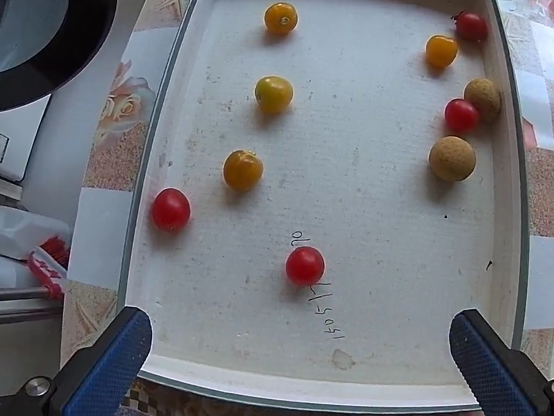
Input: The red cherry tomato at (170, 212) stays put; if you carried the white tray at (406, 244) there, would you move it right or left across the image?
1. right
2. left
Output: 2
Input: With the gripper camera view in mind, would the red cherry tomato at (170, 212) be wider than 0.39 inches?
1. Yes
2. No
Output: 1
